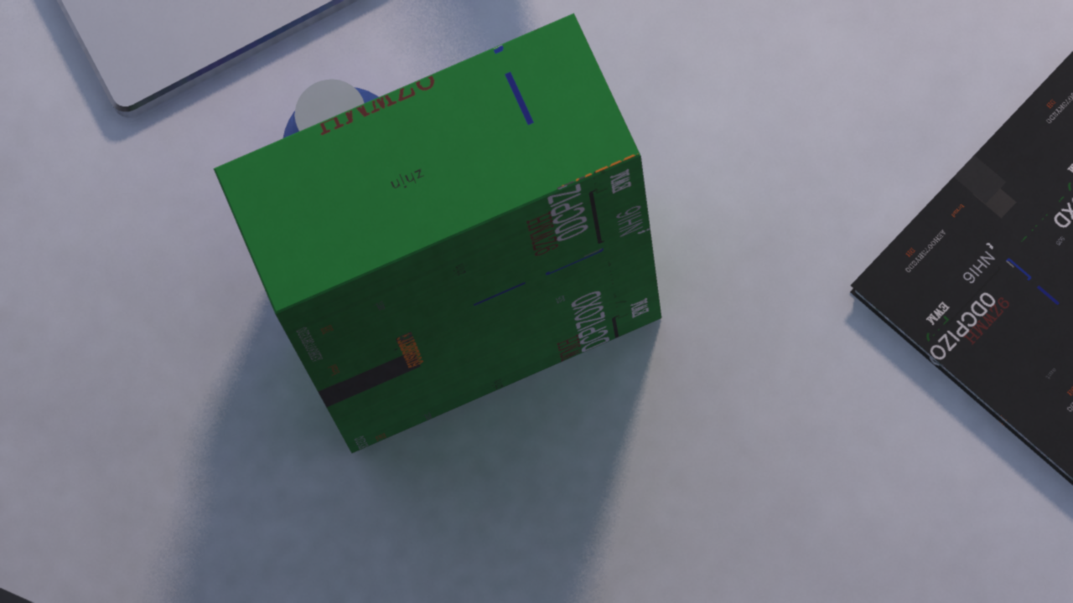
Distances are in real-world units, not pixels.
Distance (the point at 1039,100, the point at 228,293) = 0.38 m
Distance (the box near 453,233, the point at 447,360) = 0.16 m
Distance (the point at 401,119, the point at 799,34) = 0.31 m
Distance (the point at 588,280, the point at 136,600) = 0.26 m
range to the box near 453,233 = 1.25 m
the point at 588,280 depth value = 1.37 m
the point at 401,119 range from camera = 1.26 m
